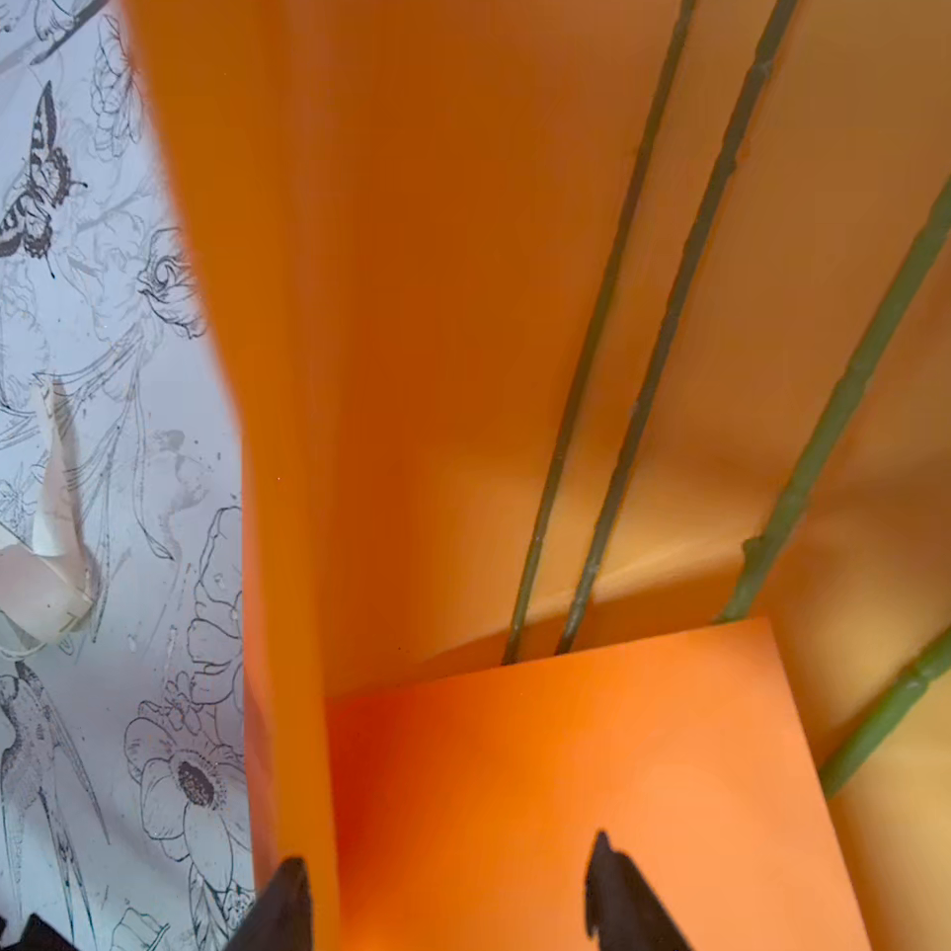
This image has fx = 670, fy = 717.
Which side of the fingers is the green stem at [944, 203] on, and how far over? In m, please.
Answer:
0.105 m to the right
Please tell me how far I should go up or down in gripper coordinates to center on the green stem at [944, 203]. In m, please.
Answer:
0.079 m up
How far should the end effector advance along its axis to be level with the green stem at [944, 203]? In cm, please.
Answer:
8.9 cm
